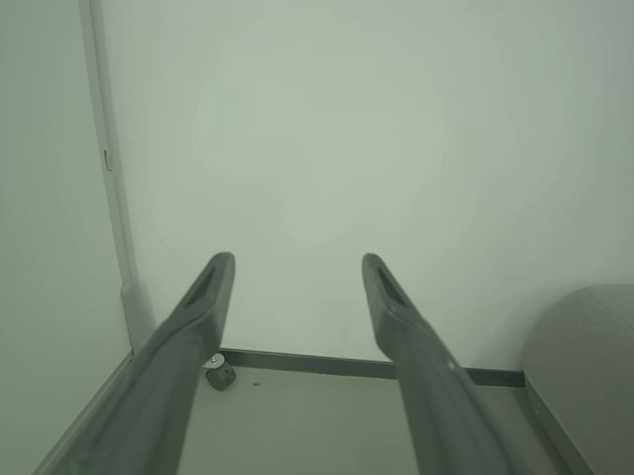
Compare the depth of the spot at 82,380 and the spot at 275,393; which is closer to the camera? Reply in plain English. -> The nearer to the camera, of the spot at 82,380 and the spot at 275,393, is the spot at 82,380.
camera to the spot at 261,268 distance pls
Give it in millimetres. Reply in plain English. -> In this image, the depth of the spot at 261,268 is roughly 663 mm.
Is the spot at 441,258 at a shallower depth than the spot at 36,320? Return a boolean. -> false
What's the camera's distance to the spot at 553,164 (millimetres)? Reply in plain English. -> In this image, the depth of the spot at 553,164 is roughly 581 mm.
Determine whether the spot at 224,236 is positioned at a distance of less than 500 mm from the camera. Return a boolean. -> false
What's the spatial distance between the spot at 441,258 and the spot at 224,236 (millimetres)? Reply in plain English. -> The estimated distance from the spot at 224,236 to the spot at 441,258 is 437 mm.
